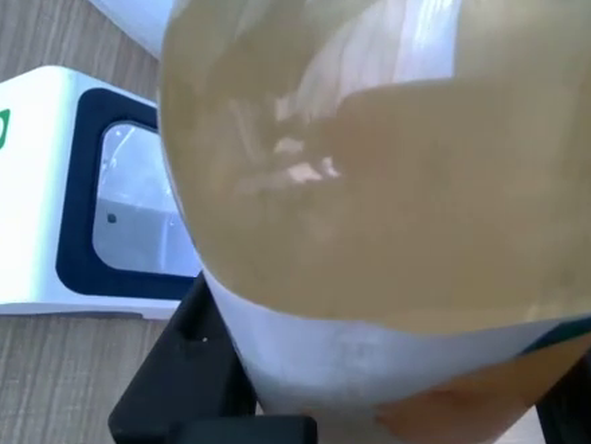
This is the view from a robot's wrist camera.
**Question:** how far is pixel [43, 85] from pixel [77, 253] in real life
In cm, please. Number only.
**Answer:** 6.8

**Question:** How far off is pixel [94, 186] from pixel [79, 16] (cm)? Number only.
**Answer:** 12.5

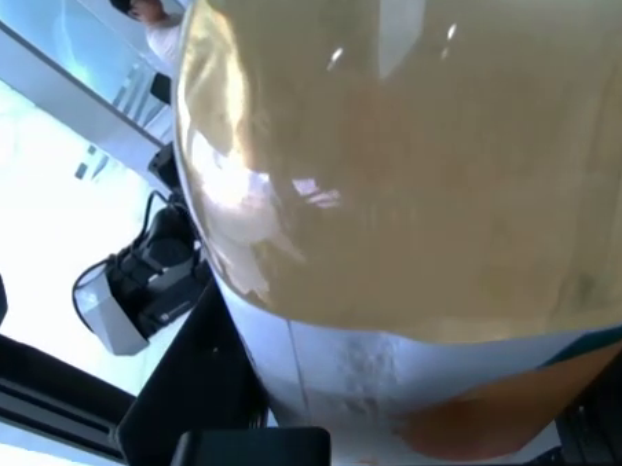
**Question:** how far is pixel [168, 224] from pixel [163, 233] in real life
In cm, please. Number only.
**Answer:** 1.2

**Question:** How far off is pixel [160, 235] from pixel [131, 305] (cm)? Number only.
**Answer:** 11.4

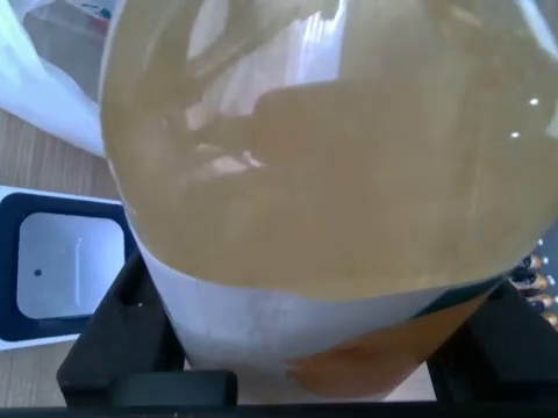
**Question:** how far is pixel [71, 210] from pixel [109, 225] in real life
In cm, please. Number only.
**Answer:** 2.9

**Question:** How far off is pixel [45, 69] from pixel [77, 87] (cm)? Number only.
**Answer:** 2.1

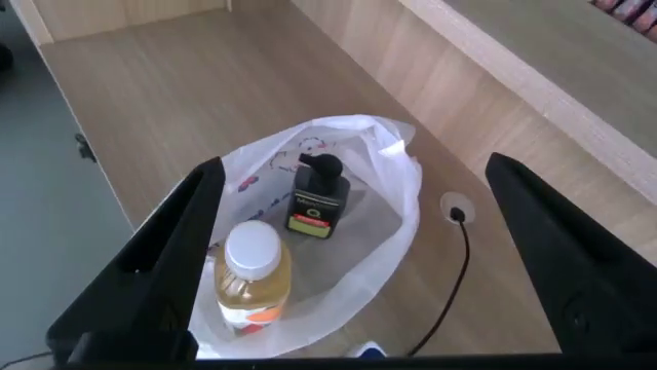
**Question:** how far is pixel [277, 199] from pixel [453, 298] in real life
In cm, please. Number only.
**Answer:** 26.4

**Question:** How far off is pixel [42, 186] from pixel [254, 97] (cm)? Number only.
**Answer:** 96.7

